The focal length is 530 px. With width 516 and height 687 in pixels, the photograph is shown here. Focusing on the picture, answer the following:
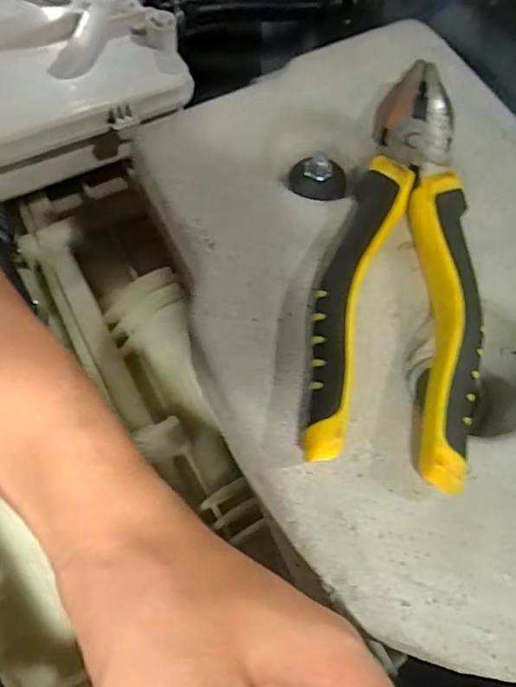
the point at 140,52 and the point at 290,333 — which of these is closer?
the point at 290,333

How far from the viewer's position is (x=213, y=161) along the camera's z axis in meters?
0.241

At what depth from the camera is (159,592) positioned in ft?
0.442

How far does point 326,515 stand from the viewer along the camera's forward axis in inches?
7.13

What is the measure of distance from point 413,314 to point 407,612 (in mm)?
108

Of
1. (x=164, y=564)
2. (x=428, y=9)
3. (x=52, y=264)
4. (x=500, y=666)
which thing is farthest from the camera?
(x=428, y=9)

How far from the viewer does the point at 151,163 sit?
24.3 cm

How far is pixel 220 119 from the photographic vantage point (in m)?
0.252

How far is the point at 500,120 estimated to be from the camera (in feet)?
0.843

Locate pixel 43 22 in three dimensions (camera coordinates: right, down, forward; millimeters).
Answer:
(-124, -185, 304)

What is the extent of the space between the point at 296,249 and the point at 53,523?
13.8 centimetres

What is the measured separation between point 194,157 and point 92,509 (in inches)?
6.49

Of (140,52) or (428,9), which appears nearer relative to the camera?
(140,52)

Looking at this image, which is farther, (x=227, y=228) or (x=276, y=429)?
(x=227, y=228)

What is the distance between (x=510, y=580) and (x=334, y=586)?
0.191 ft

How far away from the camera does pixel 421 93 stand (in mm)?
241

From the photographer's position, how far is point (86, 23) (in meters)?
0.305

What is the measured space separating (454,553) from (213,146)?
19.7 centimetres

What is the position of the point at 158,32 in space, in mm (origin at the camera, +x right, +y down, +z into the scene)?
(-56, -176, 298)

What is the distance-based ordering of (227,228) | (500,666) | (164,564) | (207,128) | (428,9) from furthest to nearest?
(428,9), (207,128), (227,228), (500,666), (164,564)

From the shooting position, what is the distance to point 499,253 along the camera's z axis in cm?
22.2

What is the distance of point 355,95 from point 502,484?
19.4 cm

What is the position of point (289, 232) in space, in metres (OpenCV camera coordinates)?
(0.014, -0.048, 0.225)
